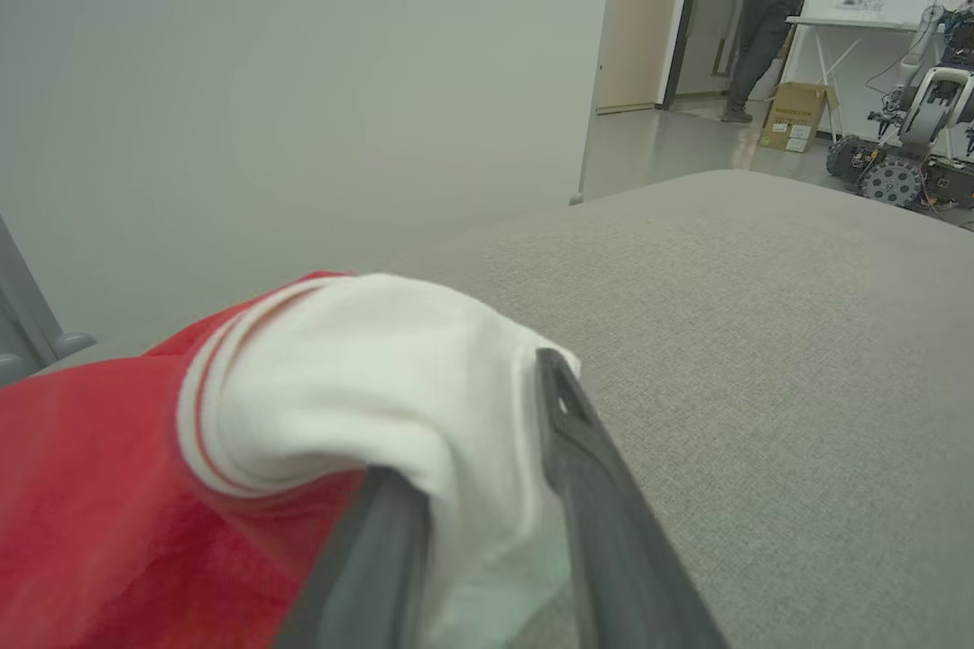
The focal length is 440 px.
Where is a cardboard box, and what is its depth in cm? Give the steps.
Pixel: (800, 105)
Edge pixels: (770, 107), (819, 124)
Size in pixels = sqrt((819 - 770)^2 + (124 - 107)^2) = 52 px
Real size: about 28.0 cm
Depth = focal length * real size / size in pixels = 440 * 28.0 / 52 = 236.9 cm
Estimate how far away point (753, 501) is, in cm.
21.7
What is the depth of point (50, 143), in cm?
43.5
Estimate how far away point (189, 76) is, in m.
0.485
